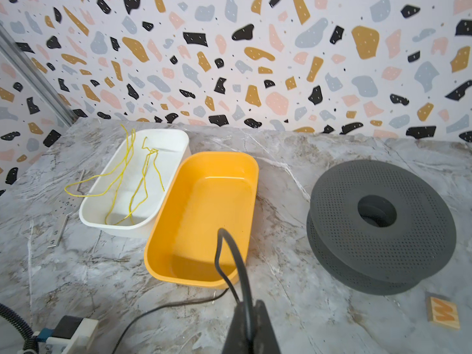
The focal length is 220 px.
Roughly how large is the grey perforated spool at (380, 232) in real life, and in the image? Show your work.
True size ≈ 20.4 cm
Endpoints: (368, 293), (394, 165)
Size in the image = √((394 − 368)² + (293 − 165)²) = 131 px
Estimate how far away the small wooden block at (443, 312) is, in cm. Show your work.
True size ≈ 3.3 cm
Endpoints: (439, 325), (447, 301)
Size in the image = √((447 − 439)² + (325 − 301)²) = 25 px
Distance = focal length × true size ÷ size in the image = 220 × 3.3 ÷ 25 = 29.0 cm
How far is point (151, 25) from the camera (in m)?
0.468
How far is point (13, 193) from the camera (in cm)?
54.9
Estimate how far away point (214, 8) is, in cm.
42.1
